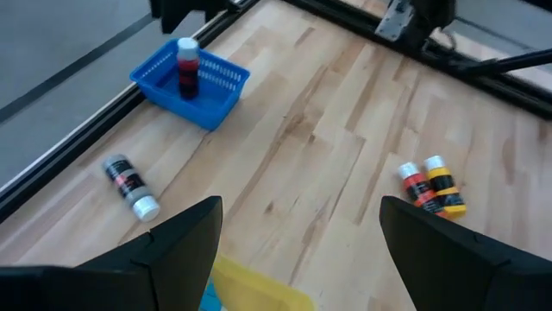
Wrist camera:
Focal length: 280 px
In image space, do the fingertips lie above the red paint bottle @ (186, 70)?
no
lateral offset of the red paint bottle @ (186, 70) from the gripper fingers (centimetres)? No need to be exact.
left 15 cm
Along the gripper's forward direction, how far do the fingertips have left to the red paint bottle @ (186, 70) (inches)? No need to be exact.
approximately 14 in
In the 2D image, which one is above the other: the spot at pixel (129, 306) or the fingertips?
the fingertips
